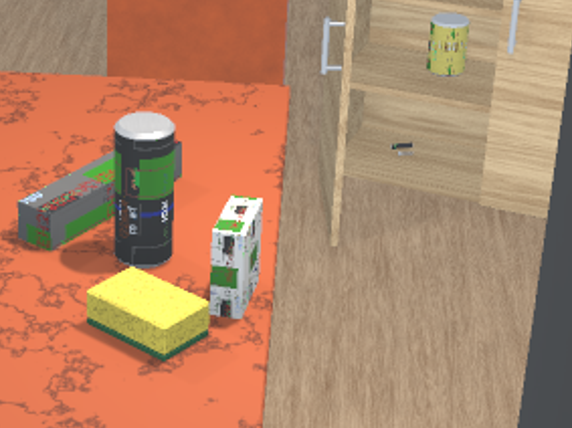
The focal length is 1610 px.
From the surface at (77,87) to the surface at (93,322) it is 0.5m.
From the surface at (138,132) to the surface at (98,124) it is 0.3m.
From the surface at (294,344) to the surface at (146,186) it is 1.4m.
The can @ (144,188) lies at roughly 1.4m from the camera.
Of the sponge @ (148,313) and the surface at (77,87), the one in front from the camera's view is the sponge @ (148,313).
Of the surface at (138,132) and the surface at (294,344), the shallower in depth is the surface at (138,132).
